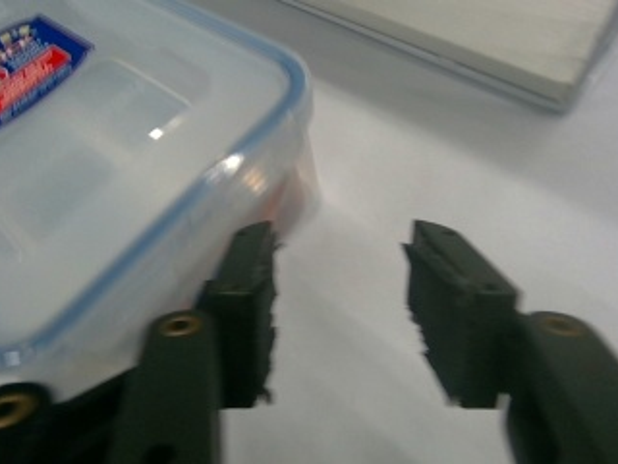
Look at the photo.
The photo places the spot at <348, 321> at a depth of 6.3 inches.
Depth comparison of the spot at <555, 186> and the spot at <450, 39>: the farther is the spot at <450, 39>.
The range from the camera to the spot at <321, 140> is 8.0 inches.
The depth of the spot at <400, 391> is 5.8 inches.
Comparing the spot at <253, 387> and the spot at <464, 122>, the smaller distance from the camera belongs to the spot at <253, 387>.
